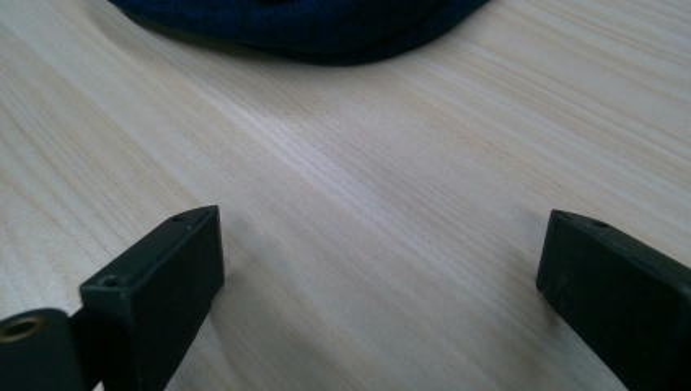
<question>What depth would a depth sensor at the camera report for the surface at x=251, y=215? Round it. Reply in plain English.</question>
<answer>12 cm from the camera.</answer>
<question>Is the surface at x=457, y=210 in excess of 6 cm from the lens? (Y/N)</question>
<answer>Y</answer>
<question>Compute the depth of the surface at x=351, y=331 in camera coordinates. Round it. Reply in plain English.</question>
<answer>Depth: 10 cm.</answer>
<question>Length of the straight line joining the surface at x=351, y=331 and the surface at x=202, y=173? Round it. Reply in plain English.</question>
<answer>Straight line: 7 cm.</answer>
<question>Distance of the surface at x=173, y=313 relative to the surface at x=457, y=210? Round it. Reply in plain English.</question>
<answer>I'd say 9 cm.</answer>
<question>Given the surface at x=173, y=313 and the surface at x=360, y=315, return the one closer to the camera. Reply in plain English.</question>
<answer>Pretty sure it's the surface at x=173, y=313.</answer>
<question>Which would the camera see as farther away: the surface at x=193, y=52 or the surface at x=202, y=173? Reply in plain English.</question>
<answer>the surface at x=193, y=52</answer>
